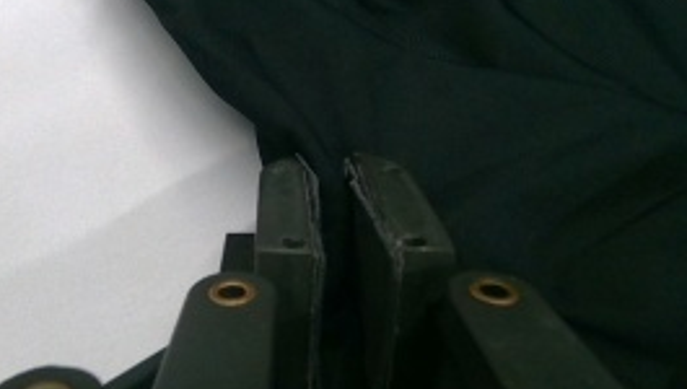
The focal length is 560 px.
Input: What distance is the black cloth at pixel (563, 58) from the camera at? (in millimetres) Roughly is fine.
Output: 122 mm
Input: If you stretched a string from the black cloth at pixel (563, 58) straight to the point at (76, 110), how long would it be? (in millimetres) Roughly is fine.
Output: 103 mm
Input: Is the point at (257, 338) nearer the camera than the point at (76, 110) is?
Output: yes
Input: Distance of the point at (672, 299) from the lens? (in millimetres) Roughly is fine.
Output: 101 mm
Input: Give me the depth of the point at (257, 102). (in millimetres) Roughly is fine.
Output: 96 mm
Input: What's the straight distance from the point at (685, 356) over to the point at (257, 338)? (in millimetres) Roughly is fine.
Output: 73 mm
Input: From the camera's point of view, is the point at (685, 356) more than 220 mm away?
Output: no
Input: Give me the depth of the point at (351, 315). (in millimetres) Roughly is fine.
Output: 87 mm
